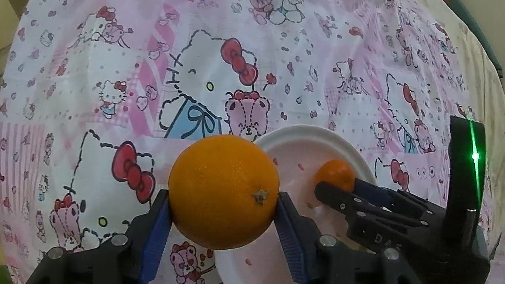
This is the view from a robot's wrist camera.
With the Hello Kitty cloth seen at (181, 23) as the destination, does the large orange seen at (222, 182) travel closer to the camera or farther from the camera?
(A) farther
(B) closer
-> A
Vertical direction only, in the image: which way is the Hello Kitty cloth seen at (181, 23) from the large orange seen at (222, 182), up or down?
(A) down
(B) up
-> B
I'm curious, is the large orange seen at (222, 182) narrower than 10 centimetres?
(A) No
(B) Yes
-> B
